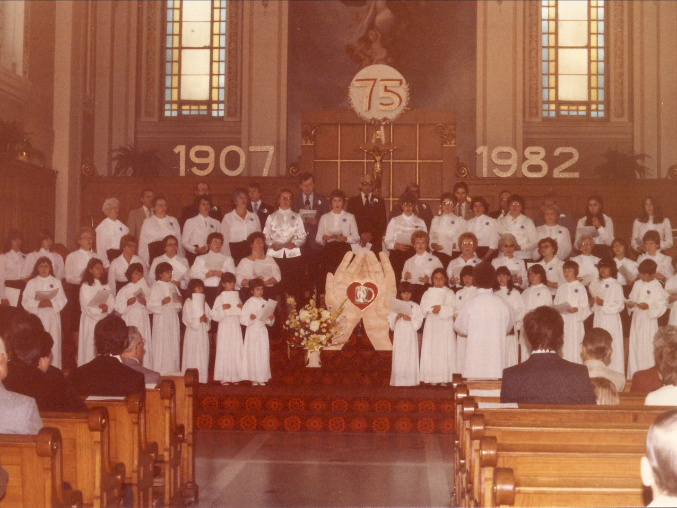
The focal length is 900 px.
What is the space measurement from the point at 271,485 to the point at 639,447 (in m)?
3.79

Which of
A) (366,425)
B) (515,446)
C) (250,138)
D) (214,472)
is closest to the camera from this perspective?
(515,446)

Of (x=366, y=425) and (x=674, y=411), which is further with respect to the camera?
(x=366, y=425)

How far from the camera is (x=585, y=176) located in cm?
1742

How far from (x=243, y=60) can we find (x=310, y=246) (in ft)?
24.6

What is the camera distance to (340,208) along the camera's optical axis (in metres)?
11.5

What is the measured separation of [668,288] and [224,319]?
5.24 meters

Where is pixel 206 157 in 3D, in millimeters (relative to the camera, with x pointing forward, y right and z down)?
(17589, -2585, -1883)

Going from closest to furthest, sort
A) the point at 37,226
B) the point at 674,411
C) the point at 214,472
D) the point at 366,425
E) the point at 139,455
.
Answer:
1. the point at 674,411
2. the point at 139,455
3. the point at 214,472
4. the point at 366,425
5. the point at 37,226

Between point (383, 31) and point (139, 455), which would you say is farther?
point (383, 31)

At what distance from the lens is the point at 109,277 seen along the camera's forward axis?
1108cm

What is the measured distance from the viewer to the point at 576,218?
51.0ft

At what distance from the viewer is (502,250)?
1118 cm

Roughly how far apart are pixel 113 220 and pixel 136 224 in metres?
0.53

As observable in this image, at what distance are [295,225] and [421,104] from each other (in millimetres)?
7310

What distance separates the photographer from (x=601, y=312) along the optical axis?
10.5 meters

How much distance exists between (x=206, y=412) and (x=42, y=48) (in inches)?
332

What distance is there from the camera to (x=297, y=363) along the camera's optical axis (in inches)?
411

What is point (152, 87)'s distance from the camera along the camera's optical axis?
59.8ft

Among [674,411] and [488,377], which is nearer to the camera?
[674,411]

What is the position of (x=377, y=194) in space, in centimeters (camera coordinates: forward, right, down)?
(1392, 61, -93)

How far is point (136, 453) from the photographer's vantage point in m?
5.13

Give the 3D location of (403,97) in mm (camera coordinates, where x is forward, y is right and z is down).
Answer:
(15583, 1132, -2725)
